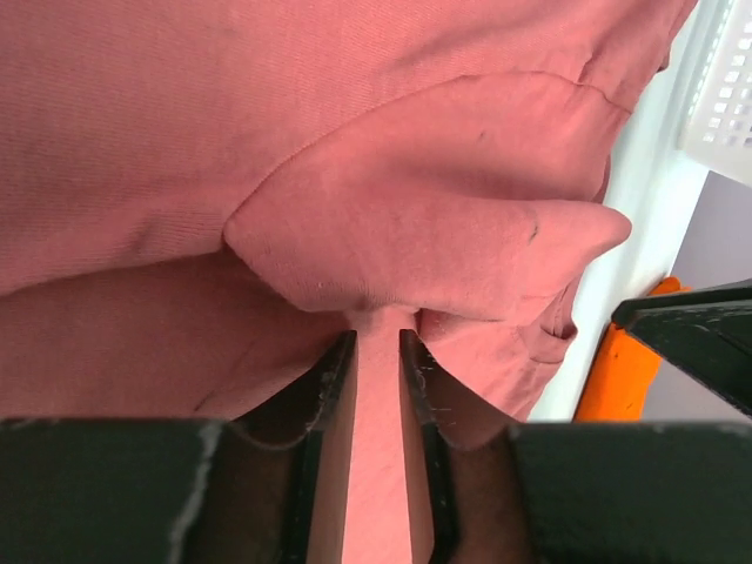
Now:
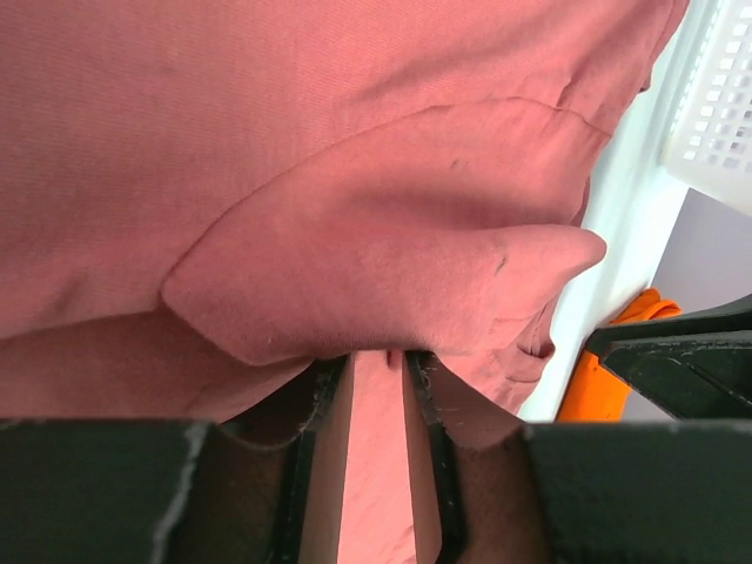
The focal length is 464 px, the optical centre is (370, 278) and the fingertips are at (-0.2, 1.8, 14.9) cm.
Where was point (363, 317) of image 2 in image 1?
[404, 271]
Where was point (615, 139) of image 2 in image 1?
[634, 119]
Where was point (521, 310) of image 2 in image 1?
[545, 288]
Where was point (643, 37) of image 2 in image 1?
[662, 12]
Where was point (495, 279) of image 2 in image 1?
[527, 247]
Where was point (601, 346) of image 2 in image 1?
[626, 316]
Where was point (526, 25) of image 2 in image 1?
[549, 1]
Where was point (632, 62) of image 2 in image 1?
[652, 39]
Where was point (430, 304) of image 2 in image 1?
[465, 264]
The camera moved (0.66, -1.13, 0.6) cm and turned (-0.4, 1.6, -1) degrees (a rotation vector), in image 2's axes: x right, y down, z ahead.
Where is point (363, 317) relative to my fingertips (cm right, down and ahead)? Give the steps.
Match in image 1: (404, 271)
Lens distortion: small
Without the rotation = (404, 271) rotated by (0.4, -1.6, 1) degrees = (391, 268)
Parallax in y = 268 - 317 = -49 px
Pixels from centre = 268 - 278 = -10 px
Depth = (focal length * move down - pixels from centre * move ahead) / parallax = (464 * (-1.13) - (-10) * 0.6) / (-49) = (-524.32 - (-6)) / (-49) = -518.32 / (-49) = 10.6 cm
Right of the camera = (x - centre x) * depth / focal length = (363 - 370) * 10.6 / 464 = -0.2 cm
Down from the camera = (y - centre y) * depth / focal length = (317 - 278) * 10.6 / 464 = 0.9 cm
From the fingertips = (right, down, depth) - fingertips = (-0.2, 0.9, 10.6) - (-0.2, 1.8, 14.9) = (0.0, -0.9, -4.3) cm
If I closed now, would that point be between the fingertips? no
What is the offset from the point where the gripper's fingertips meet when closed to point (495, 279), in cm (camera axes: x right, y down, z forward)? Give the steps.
Match in image 1: (527, 247)
Lens distortion: small
Without the rotation = (527, 247) rotated by (0.4, -1.6, 1) degrees = (513, 247)
Parallax in y = 247 - 279 = -32 px
Pixels from centre = 247 - 278 = -31 px
Depth = (focal length * move down - pixels from centre * move ahead) / parallax = (464 * (-1.13) - (-31) * 0.6) / (-32) = (-524.32 - (-18.6)) / (-32) = -505.72 / (-32) = 15.8 cm
Right of the camera = (x - centre x) * depth / focal length = (495 - 370) * 15.8 / 464 = 4.3 cm
Down from the camera = (y - centre y) * depth / focal length = (279 - 278) * 15.8 / 464 = 0.0 cm
From the fingertips = (right, down, depth) - fingertips = (4.3, 0.0, 15.8) - (-0.2, 1.8, 14.9) = (4.5, -1.8, 0.9) cm
If I closed now, would that point be between the fingertips? no
